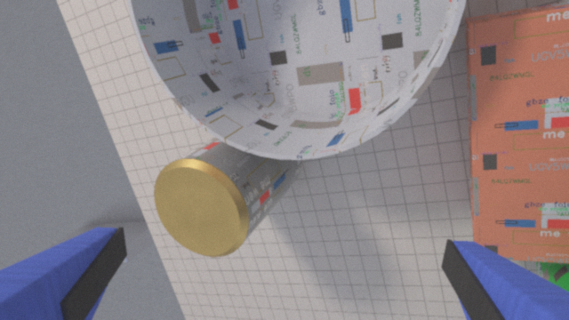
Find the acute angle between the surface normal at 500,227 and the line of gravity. About 0 degrees
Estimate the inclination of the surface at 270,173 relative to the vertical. About 0 degrees
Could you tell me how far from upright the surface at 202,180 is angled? About 90 degrees
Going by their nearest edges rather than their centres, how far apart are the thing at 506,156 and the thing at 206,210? About 131 mm
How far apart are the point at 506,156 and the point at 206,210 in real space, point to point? About 183 mm
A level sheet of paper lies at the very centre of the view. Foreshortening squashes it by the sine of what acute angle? About 59 degrees
